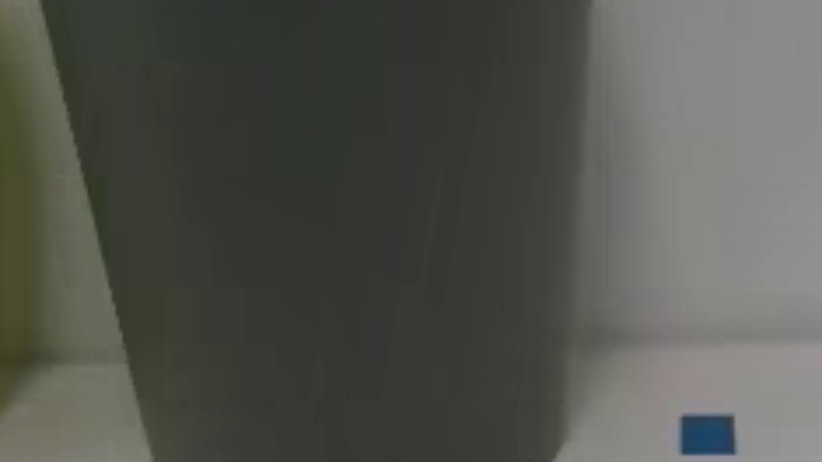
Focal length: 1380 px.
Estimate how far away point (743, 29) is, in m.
0.547
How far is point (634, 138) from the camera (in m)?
0.573
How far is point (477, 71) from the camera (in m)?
0.410
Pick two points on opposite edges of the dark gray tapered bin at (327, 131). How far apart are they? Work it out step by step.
Real span ≈ 16.3 cm
Edges: (90, 184), (580, 129)
Span in pixels = √((580 - 90)² + (184 - 129)²) = 493 px
